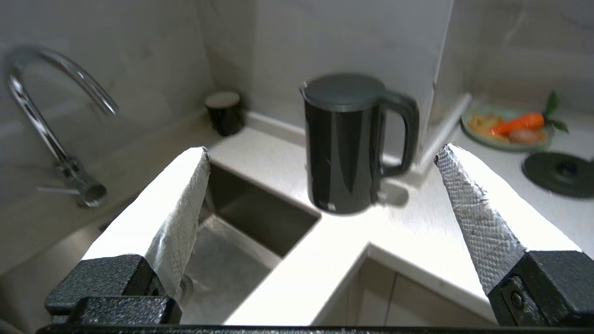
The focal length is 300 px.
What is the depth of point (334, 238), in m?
0.514
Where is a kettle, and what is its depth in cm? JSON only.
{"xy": [349, 100], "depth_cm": 42.1}
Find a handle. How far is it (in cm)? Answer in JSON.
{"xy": [401, 105], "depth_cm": 41.6}
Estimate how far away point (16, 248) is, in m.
0.516
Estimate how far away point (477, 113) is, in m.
0.769
